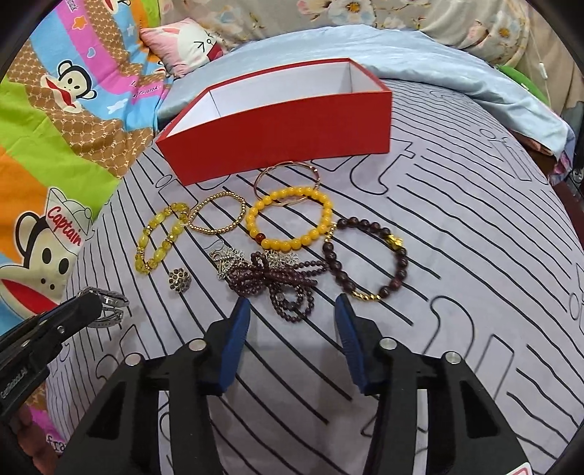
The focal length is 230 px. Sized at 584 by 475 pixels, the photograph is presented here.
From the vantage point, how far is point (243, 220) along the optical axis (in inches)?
7.33

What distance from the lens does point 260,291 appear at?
0.15m

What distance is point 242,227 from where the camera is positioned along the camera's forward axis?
0.18 metres

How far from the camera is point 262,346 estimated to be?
12.7 cm

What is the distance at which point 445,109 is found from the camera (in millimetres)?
236

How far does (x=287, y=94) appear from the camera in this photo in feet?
0.97

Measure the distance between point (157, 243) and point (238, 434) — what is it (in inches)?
7.21

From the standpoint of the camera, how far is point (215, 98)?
296 mm

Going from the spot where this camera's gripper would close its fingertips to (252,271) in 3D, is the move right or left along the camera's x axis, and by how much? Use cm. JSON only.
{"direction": "left", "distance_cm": 2.8}

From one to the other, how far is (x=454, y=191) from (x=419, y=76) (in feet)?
1.09

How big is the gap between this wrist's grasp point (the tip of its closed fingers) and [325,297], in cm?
2.1

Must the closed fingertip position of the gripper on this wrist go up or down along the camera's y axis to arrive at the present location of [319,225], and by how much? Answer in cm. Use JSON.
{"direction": "up", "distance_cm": 5.1}

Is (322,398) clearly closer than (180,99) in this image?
Yes

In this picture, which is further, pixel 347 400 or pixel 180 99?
pixel 180 99

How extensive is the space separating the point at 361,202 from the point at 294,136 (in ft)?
0.28

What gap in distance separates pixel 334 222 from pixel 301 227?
26 millimetres

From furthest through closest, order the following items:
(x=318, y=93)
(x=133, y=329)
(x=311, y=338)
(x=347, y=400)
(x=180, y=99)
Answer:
(x=180, y=99) → (x=318, y=93) → (x=133, y=329) → (x=311, y=338) → (x=347, y=400)

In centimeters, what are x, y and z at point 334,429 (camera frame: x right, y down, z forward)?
(2.2, 9.9, 9.0)

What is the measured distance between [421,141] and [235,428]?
0.30 m

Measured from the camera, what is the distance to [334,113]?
165 millimetres

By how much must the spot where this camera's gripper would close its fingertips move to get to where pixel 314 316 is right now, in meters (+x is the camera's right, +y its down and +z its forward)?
(0.011, 0.006, 0.003)

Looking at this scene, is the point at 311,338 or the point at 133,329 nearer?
the point at 311,338

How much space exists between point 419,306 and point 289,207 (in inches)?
4.86

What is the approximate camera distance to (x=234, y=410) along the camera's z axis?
0.344 feet

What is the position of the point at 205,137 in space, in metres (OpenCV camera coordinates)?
(-0.082, -0.101, 0.183)

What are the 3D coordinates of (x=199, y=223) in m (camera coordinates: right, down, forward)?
(-0.086, -0.021, 0.196)

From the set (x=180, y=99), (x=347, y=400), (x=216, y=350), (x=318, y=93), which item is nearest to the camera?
(x=216, y=350)
